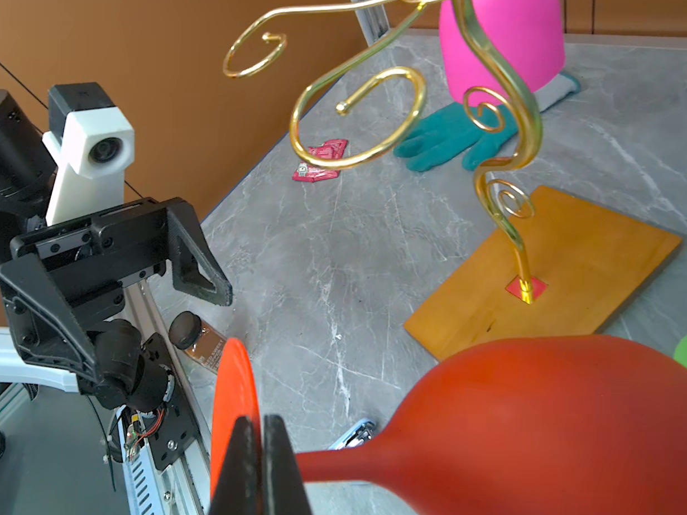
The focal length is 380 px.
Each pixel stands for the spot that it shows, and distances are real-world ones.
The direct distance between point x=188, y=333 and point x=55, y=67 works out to 46.6 centimetres.
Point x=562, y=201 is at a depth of 44.6 centimetres.
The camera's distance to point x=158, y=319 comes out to 61.6 centimetres.
